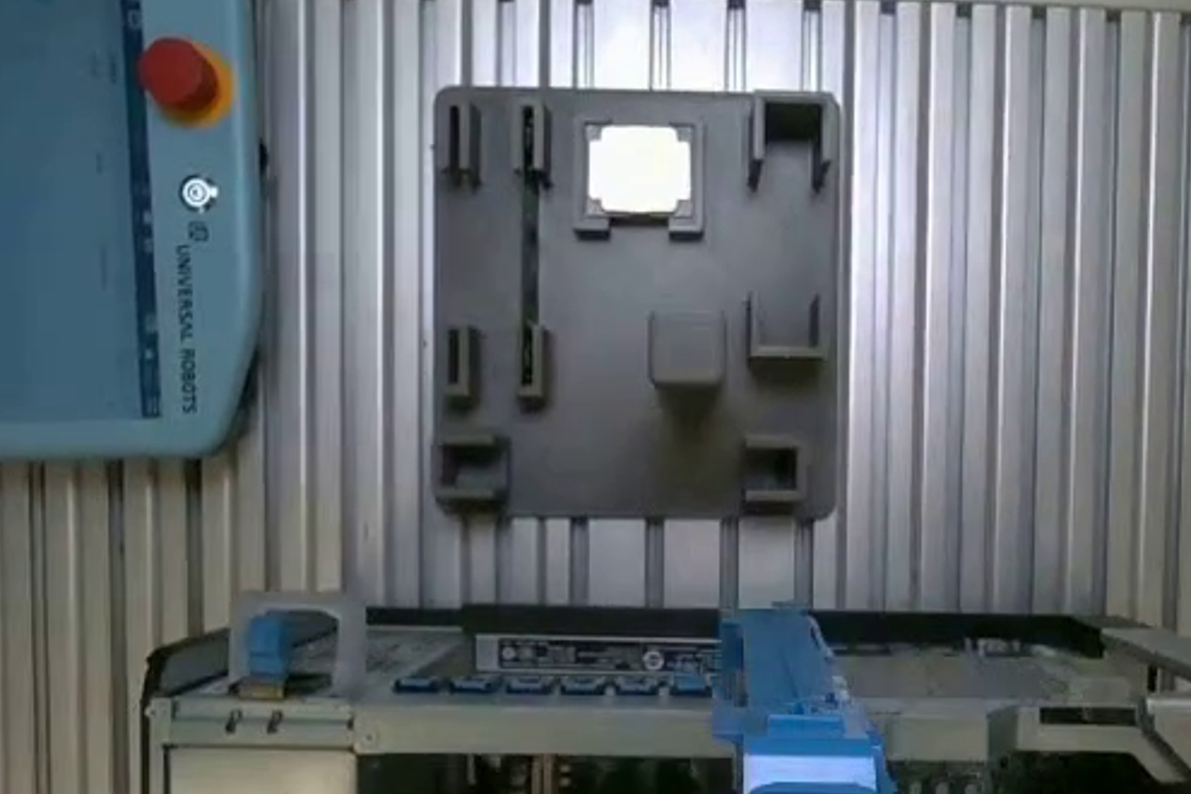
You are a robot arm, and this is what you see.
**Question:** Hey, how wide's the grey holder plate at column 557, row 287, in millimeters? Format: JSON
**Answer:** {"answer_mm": 203}

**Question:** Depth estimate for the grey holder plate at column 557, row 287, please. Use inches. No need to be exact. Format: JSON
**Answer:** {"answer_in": 19}

